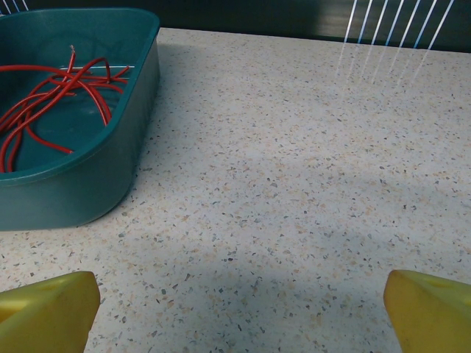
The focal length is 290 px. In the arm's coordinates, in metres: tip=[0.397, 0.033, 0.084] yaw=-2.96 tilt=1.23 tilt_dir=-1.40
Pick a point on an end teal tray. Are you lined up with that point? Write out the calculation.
End teal tray: at (110, 169)
Spot straight below the gripper: (238, 347)
Error right in the picture ≈ -0.078 m
Error up in the picture ≈ 0.086 m
Picture right, in the arm's axes = (cos(yaw), sin(yaw)) = (cos(-2.96), sin(-2.96)) = (-0.984, -0.181)
Picture up, in the arm's axes = (-sin(yaw), cos(yaw)) = (0.181, -0.984)
Move = error right · picture right + error up · picture up = -0.078 · (-0.984, -0.181) + 0.086 · (0.181, -0.984) = (0.092, -0.071) m
New position = tip + move = (0.397, 0.033) + (0.092, -0.071) = (0.489, -0.038) m
Distance to move = √(0.092² + (-0.071)²) = 0.116 m
Lined up (within 0.02 m)? 0.116 ≥ 0.02, so no
